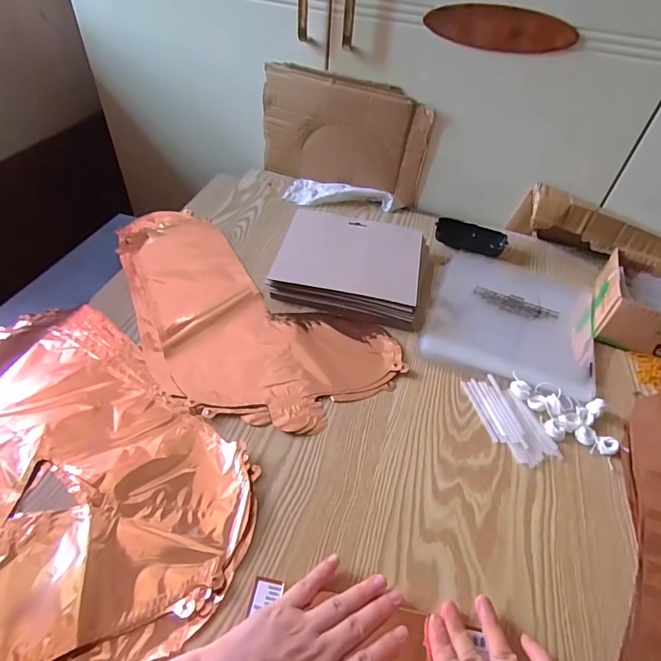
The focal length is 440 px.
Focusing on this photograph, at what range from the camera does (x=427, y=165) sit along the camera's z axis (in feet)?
2.410

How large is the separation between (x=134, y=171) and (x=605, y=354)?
1041mm

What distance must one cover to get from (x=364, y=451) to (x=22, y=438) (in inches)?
13.25

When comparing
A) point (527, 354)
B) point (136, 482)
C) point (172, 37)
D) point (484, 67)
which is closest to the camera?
point (136, 482)

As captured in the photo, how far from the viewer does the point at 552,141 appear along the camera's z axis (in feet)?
2.175

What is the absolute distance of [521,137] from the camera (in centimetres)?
66.9

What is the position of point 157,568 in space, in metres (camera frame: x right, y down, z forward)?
(-0.140, 0.193, 0.355)

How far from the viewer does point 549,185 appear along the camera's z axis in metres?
0.699

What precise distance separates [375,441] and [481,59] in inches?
21.52

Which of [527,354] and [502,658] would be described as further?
[527,354]

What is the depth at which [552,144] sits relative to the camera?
665 millimetres

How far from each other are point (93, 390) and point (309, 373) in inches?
9.23

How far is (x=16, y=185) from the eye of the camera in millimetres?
896

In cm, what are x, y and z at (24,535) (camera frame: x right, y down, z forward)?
(-25.7, 17.3, 36.8)

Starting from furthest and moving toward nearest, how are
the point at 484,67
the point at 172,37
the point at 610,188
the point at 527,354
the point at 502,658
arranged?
the point at 172,37, the point at 610,188, the point at 484,67, the point at 527,354, the point at 502,658

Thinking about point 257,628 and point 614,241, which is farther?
point 614,241

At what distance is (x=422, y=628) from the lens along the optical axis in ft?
1.136

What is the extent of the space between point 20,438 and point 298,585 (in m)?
0.307

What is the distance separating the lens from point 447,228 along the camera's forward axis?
705 mm

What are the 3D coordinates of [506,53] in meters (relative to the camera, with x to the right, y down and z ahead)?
(0.242, -0.383, 0.604)

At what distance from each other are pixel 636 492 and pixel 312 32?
726 millimetres

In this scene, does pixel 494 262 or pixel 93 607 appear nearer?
pixel 93 607

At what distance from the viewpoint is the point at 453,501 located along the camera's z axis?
418mm
